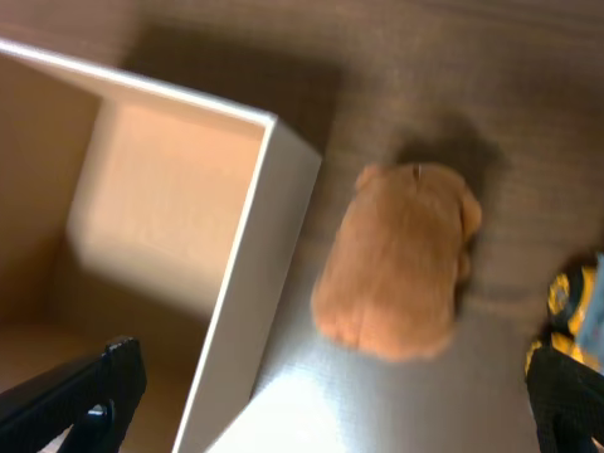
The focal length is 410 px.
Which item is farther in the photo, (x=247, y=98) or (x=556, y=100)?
(x=247, y=98)

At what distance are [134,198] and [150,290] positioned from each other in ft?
0.23

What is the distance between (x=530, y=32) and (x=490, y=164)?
0.297 feet

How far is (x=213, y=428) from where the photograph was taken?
9.48 inches

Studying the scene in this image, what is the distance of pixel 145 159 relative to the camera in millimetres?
319

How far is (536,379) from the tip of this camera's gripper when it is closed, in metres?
0.05

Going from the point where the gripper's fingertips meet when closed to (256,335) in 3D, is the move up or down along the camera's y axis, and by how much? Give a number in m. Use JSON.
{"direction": "down", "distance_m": 0.034}

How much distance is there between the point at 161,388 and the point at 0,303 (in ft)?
0.42

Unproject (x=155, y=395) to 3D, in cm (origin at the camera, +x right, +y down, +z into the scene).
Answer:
(-9.5, 11.1, 27.4)

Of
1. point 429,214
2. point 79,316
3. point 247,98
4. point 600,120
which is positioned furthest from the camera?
point 79,316

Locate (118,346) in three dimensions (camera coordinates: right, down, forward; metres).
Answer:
(-0.040, 0.027, 0.093)

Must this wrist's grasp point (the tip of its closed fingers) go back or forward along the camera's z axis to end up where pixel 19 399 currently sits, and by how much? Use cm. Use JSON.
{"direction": "back", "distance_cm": 2.4}

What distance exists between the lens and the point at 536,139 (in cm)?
25.3

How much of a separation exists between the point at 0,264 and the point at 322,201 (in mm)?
222

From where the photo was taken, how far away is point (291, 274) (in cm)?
29.2

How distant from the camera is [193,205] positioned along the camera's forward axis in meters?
0.31

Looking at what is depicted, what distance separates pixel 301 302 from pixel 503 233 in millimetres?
145

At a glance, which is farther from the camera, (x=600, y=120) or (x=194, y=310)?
(x=194, y=310)

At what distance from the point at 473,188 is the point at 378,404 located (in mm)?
160

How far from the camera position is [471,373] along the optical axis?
0.26 meters

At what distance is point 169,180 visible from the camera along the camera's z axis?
314 mm

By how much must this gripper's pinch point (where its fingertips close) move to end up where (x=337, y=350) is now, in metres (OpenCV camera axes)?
(0.018, 0.052, 0.189)

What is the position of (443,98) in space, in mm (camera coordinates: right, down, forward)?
(96, -86, 268)

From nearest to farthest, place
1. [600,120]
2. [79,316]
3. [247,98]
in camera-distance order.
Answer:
[600,120] < [247,98] < [79,316]

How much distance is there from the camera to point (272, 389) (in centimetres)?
29.5

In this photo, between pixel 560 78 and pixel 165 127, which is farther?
pixel 165 127

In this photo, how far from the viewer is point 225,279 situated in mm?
189
